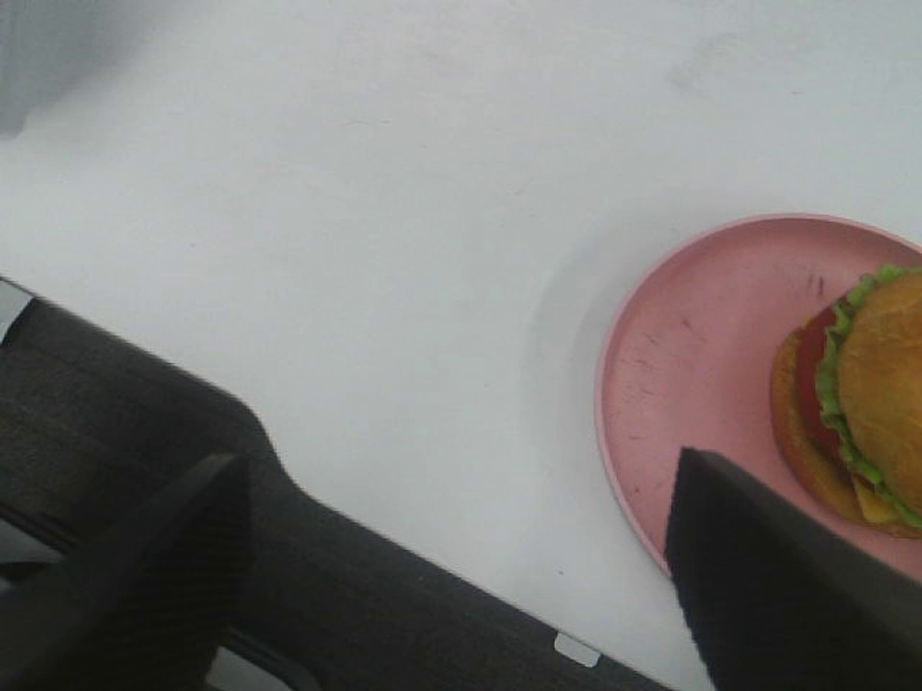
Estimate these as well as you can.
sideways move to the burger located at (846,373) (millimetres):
right: 154
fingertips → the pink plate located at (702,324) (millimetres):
271
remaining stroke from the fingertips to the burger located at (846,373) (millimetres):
154
